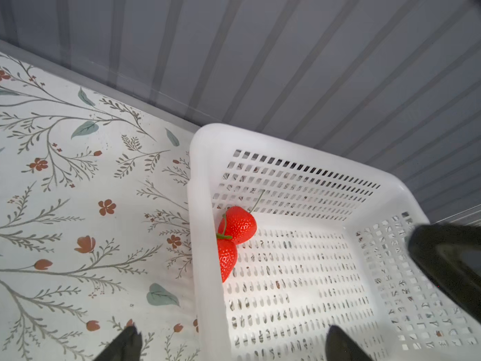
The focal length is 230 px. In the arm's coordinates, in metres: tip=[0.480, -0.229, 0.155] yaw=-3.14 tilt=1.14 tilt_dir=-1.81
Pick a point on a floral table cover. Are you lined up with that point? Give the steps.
Floral table cover: pixel (9, 214)
Going straight down, the gripper lands at: (156, 359)
Error right in the image: about -0.138 m
Error up in the image: about 0.091 m
Image right, in the arm's axes = (cos(yaw), sin(yaw)) = (cos(-3.14), sin(-3.14)) = (-1.000, -0.002)
Image up, in the arm's axes = (-sin(yaw), cos(yaw)) = (0.002, -1.000)
Move = error right * image right + error up * image up = -0.138 * (-1.000, -0.002) + 0.091 * (0.002, -1.000) = (0.138, -0.091) m
New position = tip + move = (0.480, -0.229) + (0.138, -0.091) = (0.618, -0.320) m
Distance to move = sqrt(0.138^2 + (-0.091)^2) = 0.165 m
Lined up (within 0.02 m)? 0.165 >= 0.02, so no
